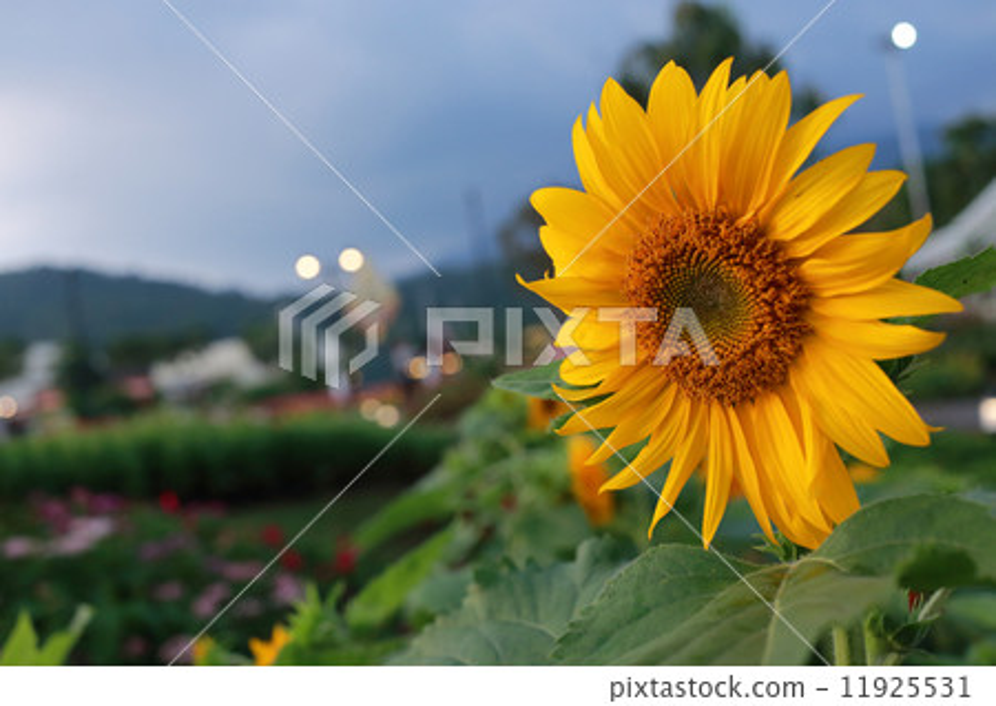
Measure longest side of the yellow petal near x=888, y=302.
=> about 4.9 centimetres
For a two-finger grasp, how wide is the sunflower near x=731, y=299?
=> about 17.8 centimetres
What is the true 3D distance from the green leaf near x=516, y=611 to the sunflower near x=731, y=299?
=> about 21.5 centimetres
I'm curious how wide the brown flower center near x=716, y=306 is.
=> about 7.3 centimetres
